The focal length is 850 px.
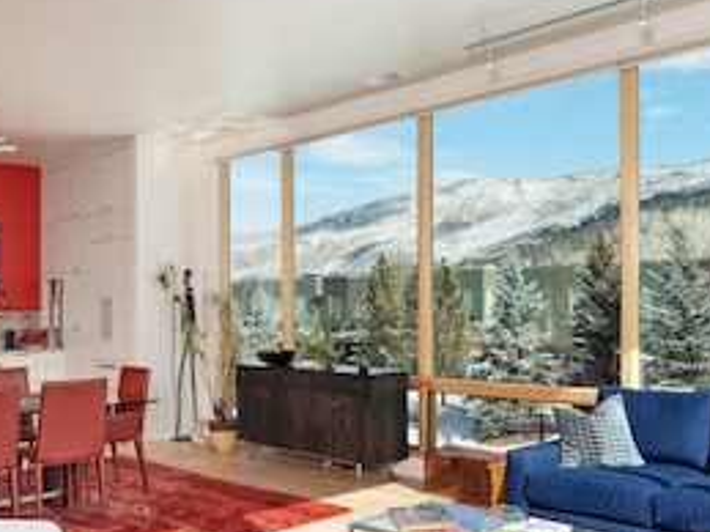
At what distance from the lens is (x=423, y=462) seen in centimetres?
632

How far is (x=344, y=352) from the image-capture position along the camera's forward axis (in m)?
7.21

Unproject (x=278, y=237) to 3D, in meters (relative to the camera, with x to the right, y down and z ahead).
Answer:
(-0.69, -0.23, 7.98)

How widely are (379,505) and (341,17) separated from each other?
3023 mm

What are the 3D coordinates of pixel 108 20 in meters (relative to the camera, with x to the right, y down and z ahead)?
(-1.41, -1.39, 5.22)

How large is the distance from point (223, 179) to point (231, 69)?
260 centimetres

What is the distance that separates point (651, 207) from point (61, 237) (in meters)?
6.58

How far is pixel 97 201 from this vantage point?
29.3ft

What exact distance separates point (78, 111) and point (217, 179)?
1.74 meters

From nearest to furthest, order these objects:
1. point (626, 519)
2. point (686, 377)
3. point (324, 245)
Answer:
point (626, 519) → point (686, 377) → point (324, 245)

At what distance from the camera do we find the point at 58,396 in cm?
509

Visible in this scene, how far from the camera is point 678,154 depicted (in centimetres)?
507

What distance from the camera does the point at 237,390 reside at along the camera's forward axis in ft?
25.5

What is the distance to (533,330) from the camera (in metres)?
5.81

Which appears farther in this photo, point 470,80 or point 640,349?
point 470,80

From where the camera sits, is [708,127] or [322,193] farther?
[322,193]

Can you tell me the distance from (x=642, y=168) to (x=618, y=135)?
279 mm

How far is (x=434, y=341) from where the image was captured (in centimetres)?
647

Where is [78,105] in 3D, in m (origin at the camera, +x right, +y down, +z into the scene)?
(-2.21, -1.25, 7.17)

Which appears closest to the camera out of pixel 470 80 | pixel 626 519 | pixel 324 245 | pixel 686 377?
pixel 626 519

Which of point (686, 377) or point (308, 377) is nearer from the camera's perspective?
point (686, 377)

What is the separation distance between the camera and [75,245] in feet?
30.4

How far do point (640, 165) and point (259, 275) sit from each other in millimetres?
4033
